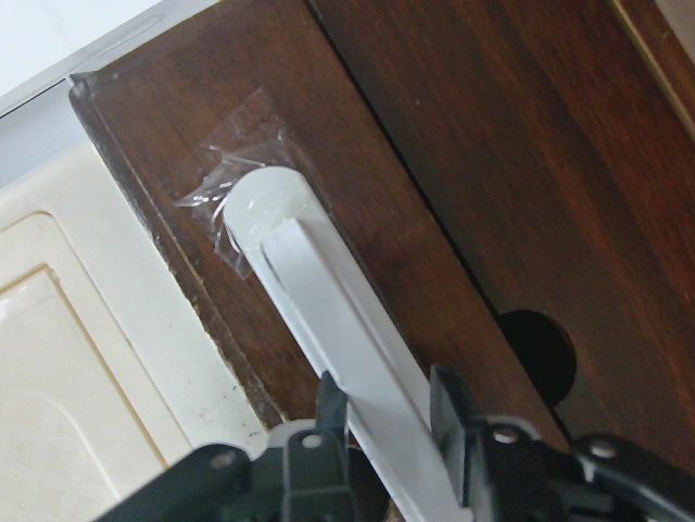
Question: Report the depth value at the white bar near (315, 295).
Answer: ~5.8 inches

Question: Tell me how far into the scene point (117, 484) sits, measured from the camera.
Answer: ~7.4 inches

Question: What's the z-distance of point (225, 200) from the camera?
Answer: ~7.3 inches

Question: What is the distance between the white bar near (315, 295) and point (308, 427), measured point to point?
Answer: ~1.8 inches

